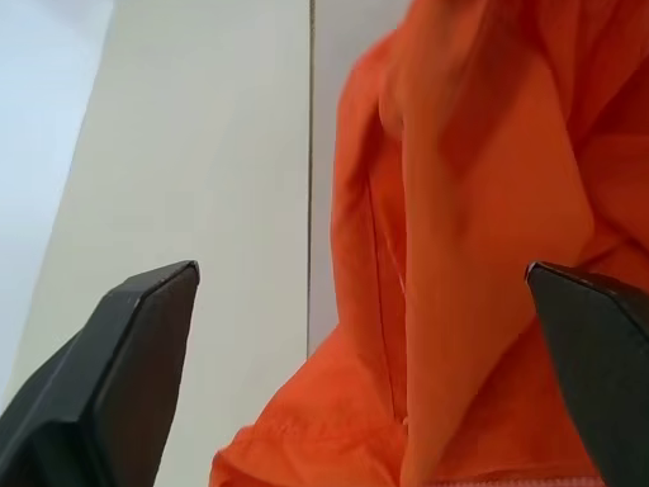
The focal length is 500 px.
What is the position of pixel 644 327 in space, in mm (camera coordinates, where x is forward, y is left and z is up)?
(72, -46, -12)

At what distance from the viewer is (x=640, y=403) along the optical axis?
71mm

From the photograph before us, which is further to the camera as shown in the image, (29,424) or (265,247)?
(265,247)

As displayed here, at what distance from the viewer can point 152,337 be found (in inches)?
2.97

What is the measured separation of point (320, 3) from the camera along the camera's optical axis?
1.396 ft

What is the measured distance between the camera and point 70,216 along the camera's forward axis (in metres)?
0.587

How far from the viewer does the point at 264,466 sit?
0.186 metres

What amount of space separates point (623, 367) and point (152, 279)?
0.250 feet

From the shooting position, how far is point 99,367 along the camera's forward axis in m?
0.064

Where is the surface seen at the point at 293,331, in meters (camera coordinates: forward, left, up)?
(0.293, 0.018, -0.052)

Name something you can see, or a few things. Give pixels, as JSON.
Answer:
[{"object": "orange fabric", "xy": [506, 202]}]

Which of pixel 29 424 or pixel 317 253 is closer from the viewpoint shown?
pixel 29 424

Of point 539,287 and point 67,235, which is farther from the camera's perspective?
point 67,235

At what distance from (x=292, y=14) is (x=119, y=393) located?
1.448 feet

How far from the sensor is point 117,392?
6.4cm

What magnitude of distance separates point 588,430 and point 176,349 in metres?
0.072

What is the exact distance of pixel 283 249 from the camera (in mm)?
330

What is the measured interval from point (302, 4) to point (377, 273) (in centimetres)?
34.4
